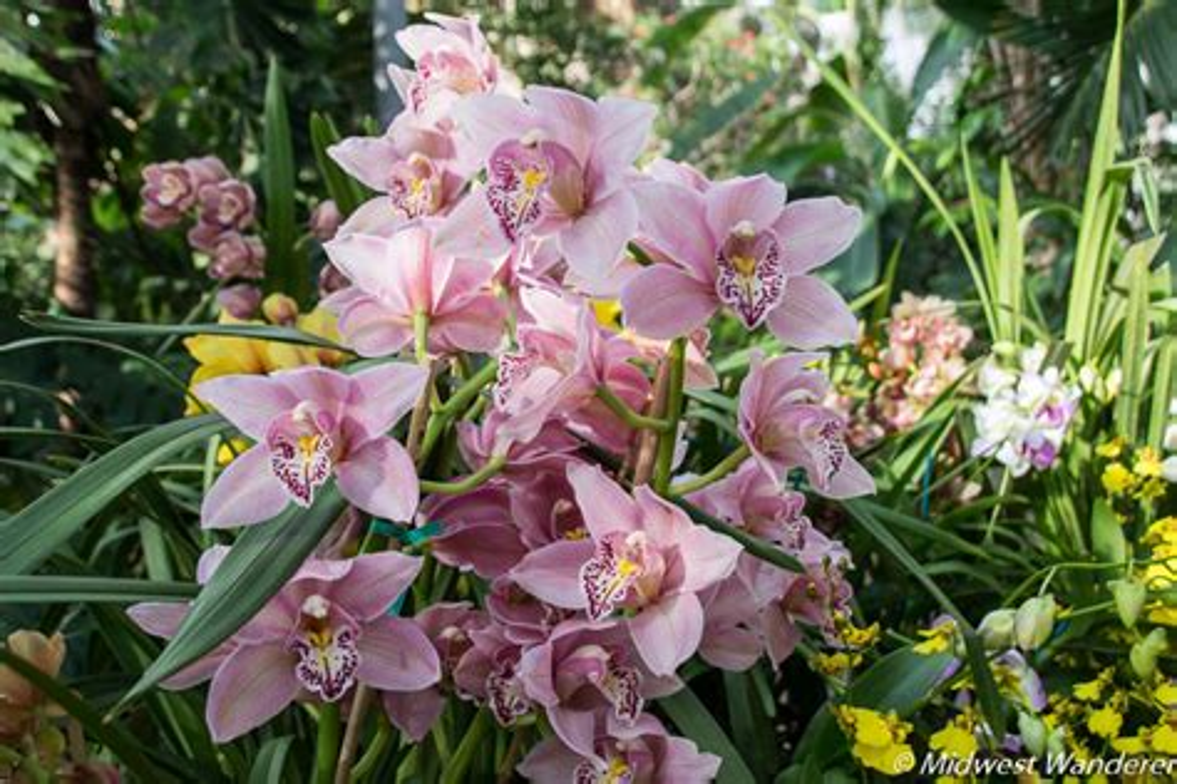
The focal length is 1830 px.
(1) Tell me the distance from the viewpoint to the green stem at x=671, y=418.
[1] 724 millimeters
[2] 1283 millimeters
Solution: 1
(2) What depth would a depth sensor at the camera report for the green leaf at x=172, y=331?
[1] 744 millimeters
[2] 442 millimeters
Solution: 1
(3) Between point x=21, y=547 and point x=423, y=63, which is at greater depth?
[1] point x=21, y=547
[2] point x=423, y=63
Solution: 2
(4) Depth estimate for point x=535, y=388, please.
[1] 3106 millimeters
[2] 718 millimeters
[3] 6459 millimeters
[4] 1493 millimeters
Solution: 2
